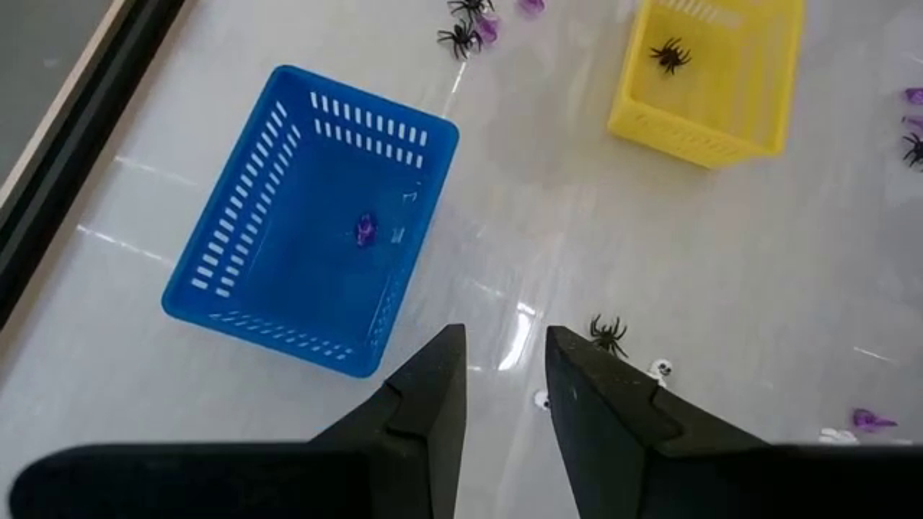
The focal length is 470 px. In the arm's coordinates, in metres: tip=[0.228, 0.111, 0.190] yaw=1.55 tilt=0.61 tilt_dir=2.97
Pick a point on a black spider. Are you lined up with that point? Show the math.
Black spider: at (674, 58)
Spot straight below the gripper: (451, 371)
Error right in the image ≈ 0.176 m
Error up in the image ≈ 0.242 m
Image right, in the arm's axes = (cos(yaw), sin(yaw)) = (cos(1.55), sin(1.55)) = (0.021, 1.000)
Image up, in the arm's axes = (-sin(yaw), cos(yaw)) = (-1.000, 0.021)
Move = error right × image right + error up × image up = 0.176 × (0.021, 1.000) + 0.242 × (-1.000, 0.021) = (-0.238, 0.181) m
Goal = tip + move = (0.228, 0.111) + (-0.238, 0.181) = (-0.010, 0.292) m
Length of the move = √((-0.238)² + 0.181²) = 0.299 m
Lined up (within 0.02 m)? 0.299 ≥ 0.02, so no
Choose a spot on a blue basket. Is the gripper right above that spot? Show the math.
Blue basket: at (341, 157)
Spot straight below the gripper: (451, 371)
Error right in the image ≈ -0.076 m
Error up in the image ≈ 0.140 m
Image right, in the arm's axes = (cos(yaw), sin(yaw)) = (cos(1.55), sin(1.55)) = (0.021, 1.000)
Image up, in the arm's axes = (-sin(yaw), cos(yaw)) = (-1.000, 0.021)
Move = error right × image right + error up × image up = -0.076 × (0.021, 1.000) + 0.140 × (-1.000, 0.021) = (-0.142, -0.073) m
Goal = tip + move = (0.228, 0.111) + (-0.142, -0.073) = (0.086, 0.038) m
Length of the move = √((-0.142)² + (-0.073)²) = 0.160 m
Lined up (within 0.02 m)? 0.160 ≥ 0.02, so no
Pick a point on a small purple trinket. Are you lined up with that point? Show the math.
Small purple trinket: at (367, 225)
Spot straight below the gripper: (451, 371)
Error right in the image ≈ -0.057 m
Error up in the image ≈ 0.094 m
Image right, in the arm's axes = (cos(yaw), sin(yaw)) = (cos(1.55), sin(1.55)) = (0.021, 1.000)
Image up, in the arm's axes = (-sin(yaw), cos(yaw)) = (-1.000, 0.021)
Move = error right × image right + error up × image up = -0.057 × (0.021, 1.000) + 0.094 × (-1.000, 0.021) = (-0.095, -0.055) m
Goal = tip + move = (0.228, 0.111) + (-0.095, -0.055) = (0.133, 0.056) m
Length of the move = √((-0.095)² + (-0.055)²) = 0.110 m
Lined up (within 0.02 m)? 0.110 ≥ 0.02, so no
